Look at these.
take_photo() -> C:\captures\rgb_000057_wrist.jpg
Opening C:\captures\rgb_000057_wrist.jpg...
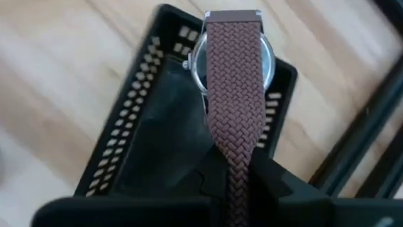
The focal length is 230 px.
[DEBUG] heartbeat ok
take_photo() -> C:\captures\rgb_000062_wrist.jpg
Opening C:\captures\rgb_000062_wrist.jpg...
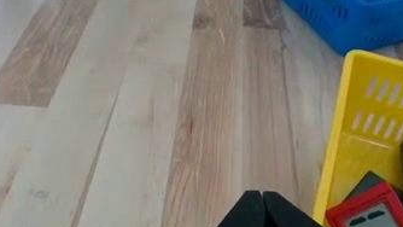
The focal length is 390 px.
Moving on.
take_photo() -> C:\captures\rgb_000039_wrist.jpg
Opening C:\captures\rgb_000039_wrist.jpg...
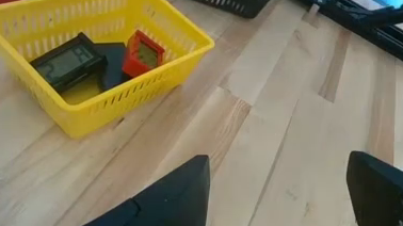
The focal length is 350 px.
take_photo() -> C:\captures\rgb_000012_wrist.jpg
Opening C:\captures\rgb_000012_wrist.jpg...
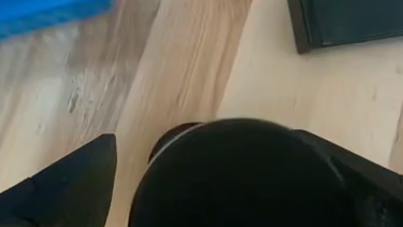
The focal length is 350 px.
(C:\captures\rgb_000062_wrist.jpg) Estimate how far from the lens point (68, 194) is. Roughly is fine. Roughly 0.22 m.
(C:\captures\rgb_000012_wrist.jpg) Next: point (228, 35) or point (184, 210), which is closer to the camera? Point (184, 210).
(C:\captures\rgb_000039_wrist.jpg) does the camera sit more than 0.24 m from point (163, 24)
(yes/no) Yes.
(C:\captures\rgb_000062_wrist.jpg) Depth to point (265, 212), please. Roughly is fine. Roughly 0.09 m.
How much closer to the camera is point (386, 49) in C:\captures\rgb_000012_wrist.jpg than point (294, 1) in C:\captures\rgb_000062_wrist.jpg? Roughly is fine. 0.18 m.
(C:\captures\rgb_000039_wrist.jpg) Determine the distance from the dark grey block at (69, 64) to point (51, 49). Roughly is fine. Roughly 0.04 m.
